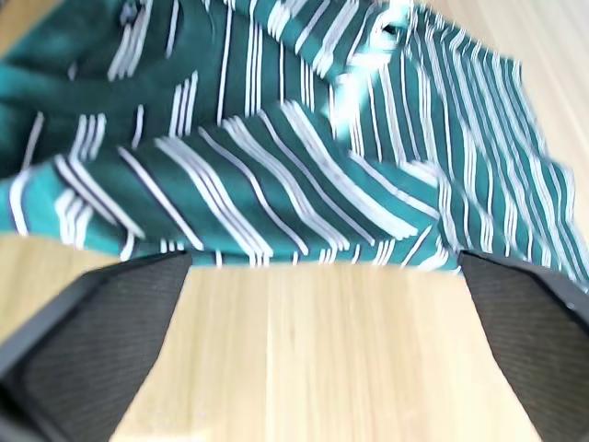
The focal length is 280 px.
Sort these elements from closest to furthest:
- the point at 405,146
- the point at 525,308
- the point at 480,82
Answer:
the point at 525,308 → the point at 405,146 → the point at 480,82

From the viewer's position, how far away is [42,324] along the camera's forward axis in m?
0.051

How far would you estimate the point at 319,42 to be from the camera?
0.676ft

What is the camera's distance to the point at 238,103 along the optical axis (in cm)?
16.8

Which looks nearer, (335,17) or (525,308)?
(525,308)

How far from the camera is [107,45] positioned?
0.144 metres

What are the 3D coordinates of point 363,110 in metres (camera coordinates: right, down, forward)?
(0.046, -0.095, 0.212)

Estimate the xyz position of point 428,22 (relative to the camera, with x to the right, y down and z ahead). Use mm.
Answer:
(136, -231, 300)

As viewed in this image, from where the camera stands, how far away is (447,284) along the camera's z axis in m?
0.195

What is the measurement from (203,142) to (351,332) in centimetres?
13.3

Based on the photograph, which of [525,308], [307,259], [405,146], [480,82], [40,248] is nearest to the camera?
[525,308]

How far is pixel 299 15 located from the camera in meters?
0.203

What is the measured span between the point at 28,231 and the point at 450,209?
0.807 ft

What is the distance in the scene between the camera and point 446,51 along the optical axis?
30.3 cm

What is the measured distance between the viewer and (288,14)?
19.8 centimetres

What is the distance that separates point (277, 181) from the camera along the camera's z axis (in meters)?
0.158

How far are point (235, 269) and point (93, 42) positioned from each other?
0.136 m

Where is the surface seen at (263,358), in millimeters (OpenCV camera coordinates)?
(-19, 60, 136)

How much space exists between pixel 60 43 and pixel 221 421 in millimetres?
191

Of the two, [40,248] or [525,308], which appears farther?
[40,248]

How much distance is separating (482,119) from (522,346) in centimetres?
29.2

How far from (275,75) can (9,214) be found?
0.157 meters

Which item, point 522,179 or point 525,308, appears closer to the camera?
point 525,308
